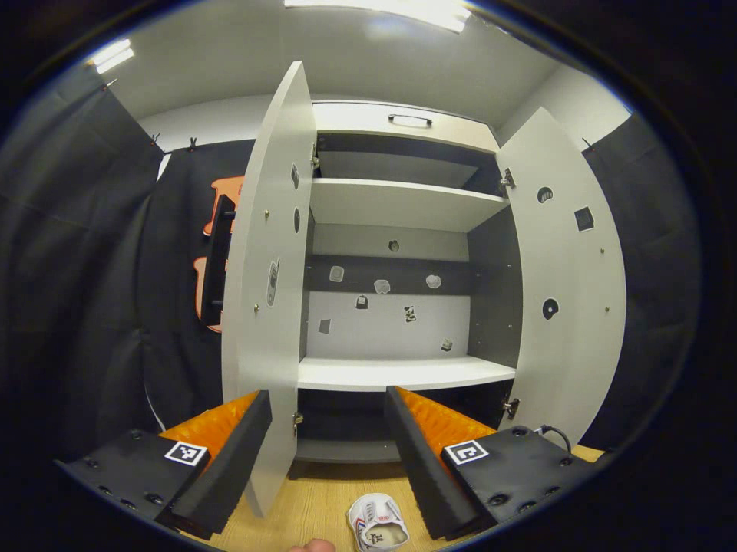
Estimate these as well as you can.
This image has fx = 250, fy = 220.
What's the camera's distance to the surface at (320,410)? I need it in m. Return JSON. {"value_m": 0.631}
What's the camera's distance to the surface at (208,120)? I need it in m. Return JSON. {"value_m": 1.018}
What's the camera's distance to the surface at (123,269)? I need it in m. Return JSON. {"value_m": 0.585}
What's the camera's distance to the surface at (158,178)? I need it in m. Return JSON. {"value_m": 0.802}
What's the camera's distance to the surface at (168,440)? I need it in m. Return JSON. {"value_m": 0.052}
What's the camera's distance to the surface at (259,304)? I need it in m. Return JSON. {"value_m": 0.198}
